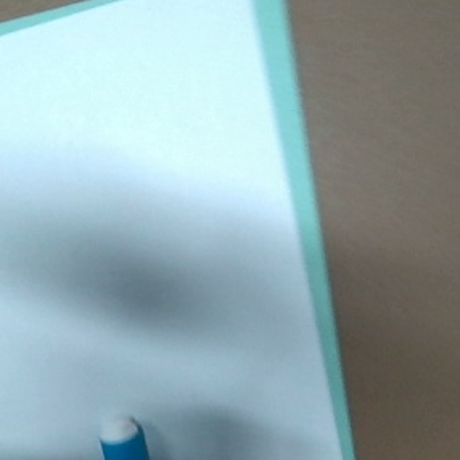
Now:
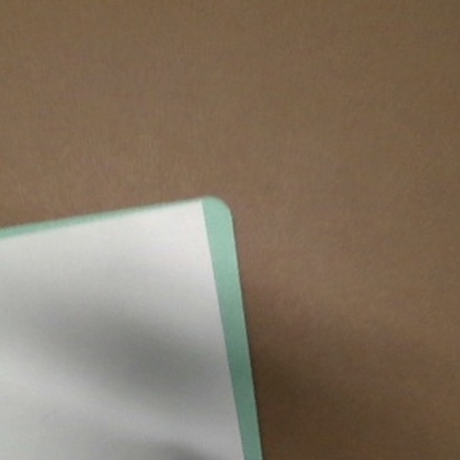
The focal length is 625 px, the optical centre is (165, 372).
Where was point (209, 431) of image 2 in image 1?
[266, 251]
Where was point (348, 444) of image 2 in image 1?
[424, 254]
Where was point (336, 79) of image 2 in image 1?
out of view
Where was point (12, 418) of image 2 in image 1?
[40, 254]
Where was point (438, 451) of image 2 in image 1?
out of view
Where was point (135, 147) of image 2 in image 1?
out of view
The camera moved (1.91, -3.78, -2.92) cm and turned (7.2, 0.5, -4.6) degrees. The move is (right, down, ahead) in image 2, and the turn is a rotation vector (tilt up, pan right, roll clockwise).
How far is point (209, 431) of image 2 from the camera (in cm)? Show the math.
Same point in image 1: (266, 251)
Lens distortion: small
With the camera's turn undone = (266, 251) rotated by (-7.2, -0.5, 4.6) degrees = (265, 339)
Shift in y = 339 - 431 = -92 px
Pixels from centre = 339 - 372 = -33 px
Depth = (focal length · move down - pixels from centre · move ahead) / shift = (625 · (-3.78) - (-33) · (-2.92)) / (-92) = (-2362.5 - 96.36) / (-92) = -2458.86 / (-92) = 26.7 cm
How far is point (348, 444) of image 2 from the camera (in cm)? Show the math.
Same point in image 1: (424, 254)
Lens distortion: small
With the camera's turn undone = (424, 254) rotated by (-7.2, -0.5, 4.6) degrees = (420, 355)
Shift in y = 355 - 444 = -89 px
Pixels from centre = 355 - 372 = -17 px
Depth = (focal length · move down - pixels from centre · move ahead) / shift = (625 · (-3.78) - (-17) · (-2.92)) / (-89) = (-2362.5 - 49.64) / (-89) = -2412.14 / (-89) = 27.1 cm
